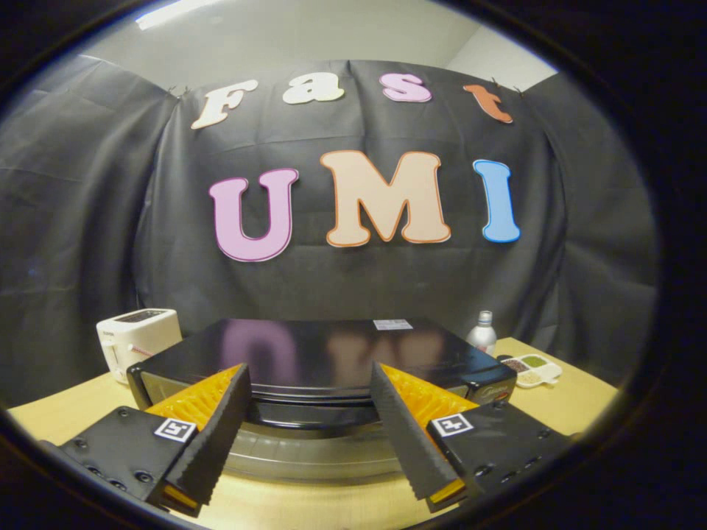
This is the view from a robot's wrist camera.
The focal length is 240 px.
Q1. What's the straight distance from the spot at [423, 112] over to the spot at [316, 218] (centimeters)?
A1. 57.8 centimeters

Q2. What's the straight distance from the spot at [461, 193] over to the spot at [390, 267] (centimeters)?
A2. 33.8 centimeters

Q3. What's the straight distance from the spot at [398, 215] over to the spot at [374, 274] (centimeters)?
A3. 19.0 centimeters

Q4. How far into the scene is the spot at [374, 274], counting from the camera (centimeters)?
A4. 62.5 centimeters

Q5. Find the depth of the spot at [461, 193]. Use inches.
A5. 25.0 inches

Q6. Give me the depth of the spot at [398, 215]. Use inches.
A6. 24.5 inches

